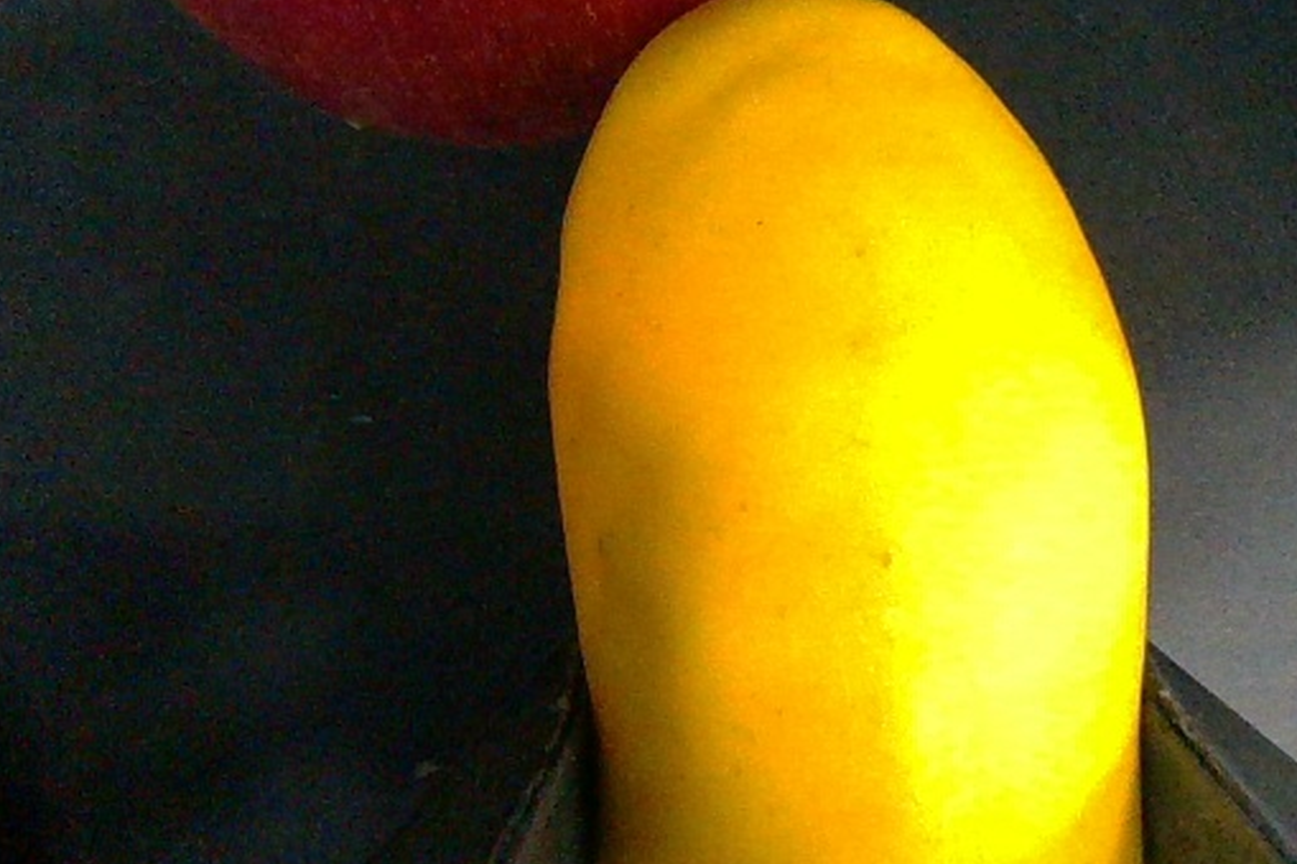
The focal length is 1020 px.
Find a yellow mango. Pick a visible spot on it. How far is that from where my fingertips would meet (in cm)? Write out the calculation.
Where the fingertips would meet: at (830, 660), depth ~ 10.0 cm
Yellow mango: at (847, 426), depth ~ 7.2 cm
Forward = object depth - fingertip depth = 7.2 - 10.0 = -2.8 cm
Right of the fingertips ~ -0.1 cm
Down from the fingertips ~ -2.3 cm
Total distance = sqrt(forward**2 + right**2 + down**2) = sqrt((-2.8)**2 + (-0.1)**2 + (-2.3)**2) = 3.6 cm
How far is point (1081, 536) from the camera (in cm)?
7.6
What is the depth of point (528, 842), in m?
0.073
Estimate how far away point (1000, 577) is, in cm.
7.3
